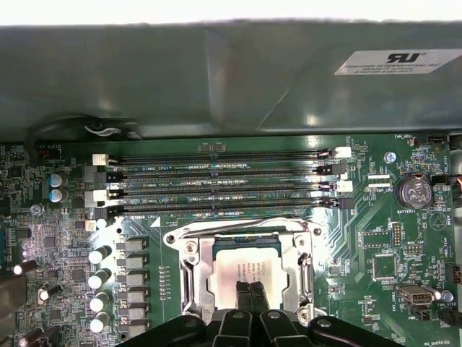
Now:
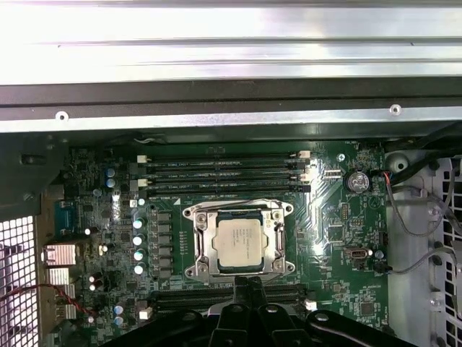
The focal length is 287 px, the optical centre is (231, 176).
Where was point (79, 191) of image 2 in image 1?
[11, 208]
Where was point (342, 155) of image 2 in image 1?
[392, 155]
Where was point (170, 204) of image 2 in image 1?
[146, 227]
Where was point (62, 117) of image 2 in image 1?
out of view
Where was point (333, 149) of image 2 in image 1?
[378, 146]
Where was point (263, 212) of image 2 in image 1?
[281, 237]
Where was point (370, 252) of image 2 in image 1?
[438, 295]
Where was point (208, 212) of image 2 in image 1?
[200, 237]
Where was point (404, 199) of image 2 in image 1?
out of view
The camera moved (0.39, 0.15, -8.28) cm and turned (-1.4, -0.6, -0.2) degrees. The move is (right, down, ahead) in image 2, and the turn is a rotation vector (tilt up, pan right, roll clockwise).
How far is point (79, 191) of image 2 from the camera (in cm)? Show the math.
Match in image 1: (11, 208)
Lens distortion: small
Without the rotation = (11, 208) rotated by (1.4, 0.6, 0.2) degrees = (16, 200)
Shift in x = 16 − 79 = -63 px
Pixels from centre = 16 − 231 = -215 px
Depth = (focal length × move right − pixels from centre × move ahead) / shift = (287 × 0.39 − (-215) × (-8.28)) / (-63) = (111.93 − 1780.2) / (-63) = -1668.27 / (-63) = 26.5 cm
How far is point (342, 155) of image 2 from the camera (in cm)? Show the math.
Match in image 1: (392, 155)
Lens distortion: small
Without the rotation = (392, 155) rotated by (1.4, 0.6, 0.2) degrees = (396, 148)
Shift in x = 396 − 342 = 54 px
Pixels from centre = 396 − 231 = 165 px
Depth = (focal length × move right − pixels from centre × move ahead) / shift = (287 × 0.39 − 165 × (-8.28)) / 54 = (111.93 − (-1366.2)) / 54 = 1478.13 / 54 = 27.4 cm
